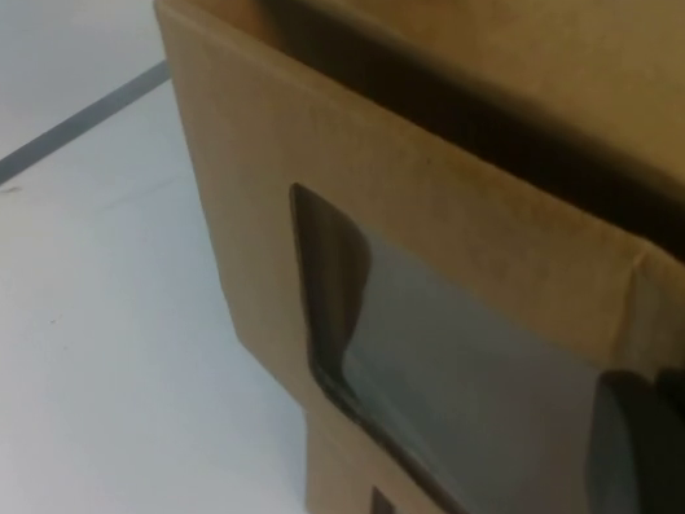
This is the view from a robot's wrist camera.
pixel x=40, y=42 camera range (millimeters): 806
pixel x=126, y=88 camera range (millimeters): 717
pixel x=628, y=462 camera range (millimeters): 95
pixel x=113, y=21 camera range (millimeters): 829
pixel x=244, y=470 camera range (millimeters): 420
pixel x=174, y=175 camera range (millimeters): 626
